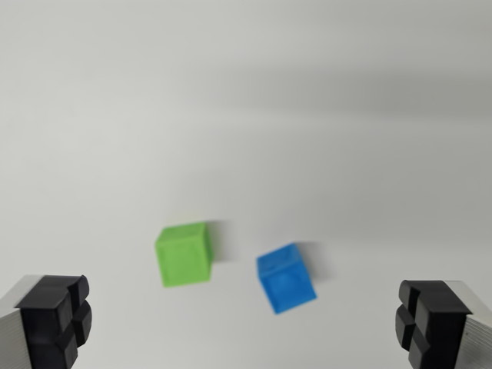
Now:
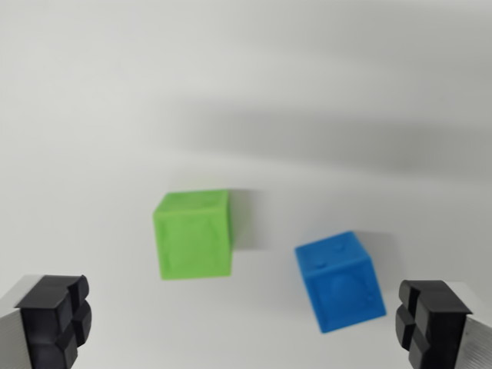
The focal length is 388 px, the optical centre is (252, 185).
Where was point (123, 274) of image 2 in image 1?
[136, 288]
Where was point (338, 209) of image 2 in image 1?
[283, 228]
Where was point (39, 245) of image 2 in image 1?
[76, 272]
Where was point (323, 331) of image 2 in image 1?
[275, 313]
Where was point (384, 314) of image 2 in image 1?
[315, 297]
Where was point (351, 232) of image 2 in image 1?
[294, 243]
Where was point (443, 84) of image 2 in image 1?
[341, 139]
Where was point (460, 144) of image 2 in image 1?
[359, 177]
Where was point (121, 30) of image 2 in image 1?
[124, 124]
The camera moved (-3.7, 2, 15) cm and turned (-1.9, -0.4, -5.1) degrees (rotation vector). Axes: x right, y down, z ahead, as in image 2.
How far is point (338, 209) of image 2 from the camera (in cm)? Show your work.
Match in image 1: (283, 228)
Lens distortion: small
Corrected for the turn = (283, 228) rotated by (1.9, 0.4, 5.1) degrees = (282, 218)
Disparity in x = 282 - 338 = -56 px
Pixels from centre = 282 - 252 = 30 px
Depth = (focal length * move right - pixels from centre * move ahead) / disparity = (388 * (-3.7) - 30 * 15) / (-56) = (-1435.6 - 450) / (-56) = -1885.6 / (-56) = 33.7 cm
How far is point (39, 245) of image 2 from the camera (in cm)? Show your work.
Match in image 1: (76, 272)
Lens distortion: small
Corrected for the turn = (76, 272) rotated by (1.9, 0.4, 5.1) degrees = (74, 243)
Disparity in x = 74 - 39 = 35 px
Pixels from centre = 74 - 252 = -178 px
Depth = (focal length * move right - pixels from centre * move ahead) / disparity = (388 * (-3.7) - (-178) * 15) / 35 = (-1435.6 - (-2670)) / 35 = 1234.4 / 35 = 35.3 cm
